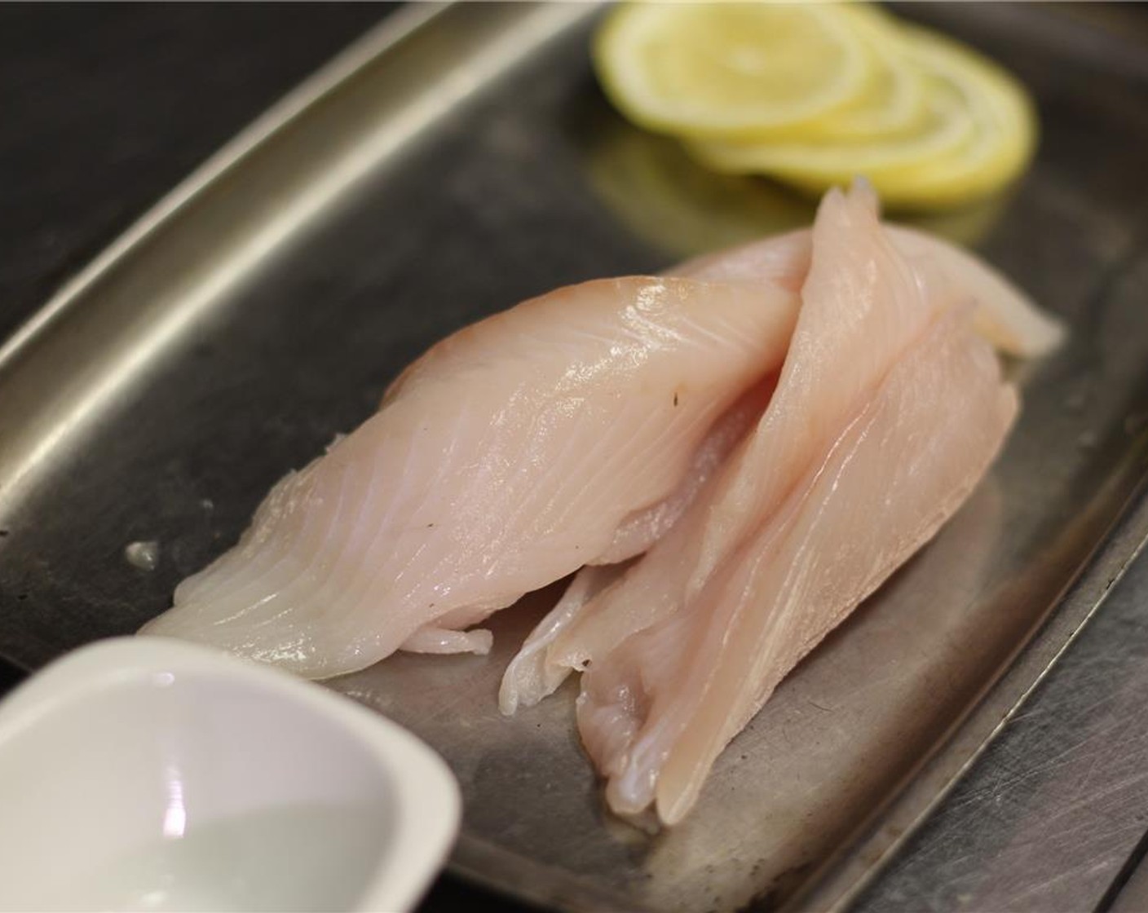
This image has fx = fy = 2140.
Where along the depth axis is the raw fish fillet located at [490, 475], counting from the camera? 30.2 centimeters
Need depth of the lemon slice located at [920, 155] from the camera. 38.4 centimeters
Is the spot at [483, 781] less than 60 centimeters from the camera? Yes
